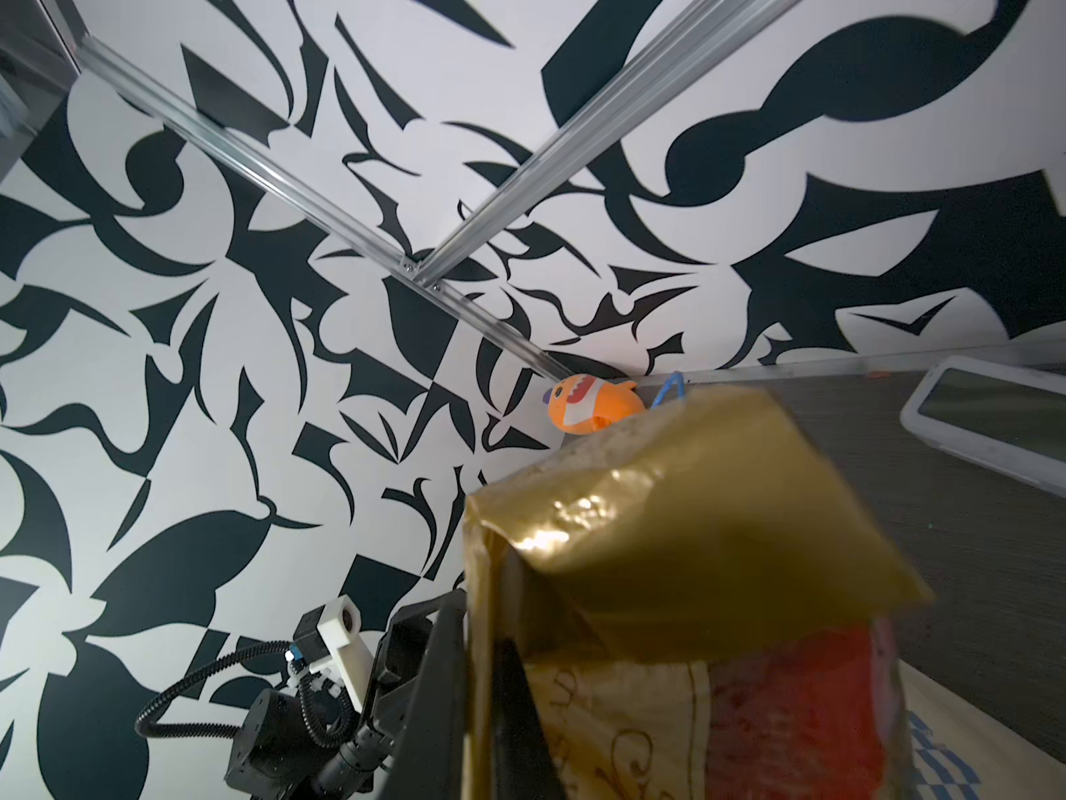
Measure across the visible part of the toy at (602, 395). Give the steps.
Actual size ≈ 16.0 cm
Endpoints: (550, 418), (634, 382)
Size in the image = √((634 - 550)² + (418 - 382)²) = 91 px
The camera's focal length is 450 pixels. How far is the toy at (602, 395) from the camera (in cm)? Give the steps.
Depth = focal length · actual size / size in the image = 450 · 16.0 / 91 = 79.1 cm
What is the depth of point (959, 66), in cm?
28.0
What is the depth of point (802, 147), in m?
0.36
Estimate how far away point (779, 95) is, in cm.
33.5
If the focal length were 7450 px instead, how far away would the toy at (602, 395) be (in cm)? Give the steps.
Depth = focal length · actual size / size in the image = 7450 · 16.0 / 91 = 1309.9 cm
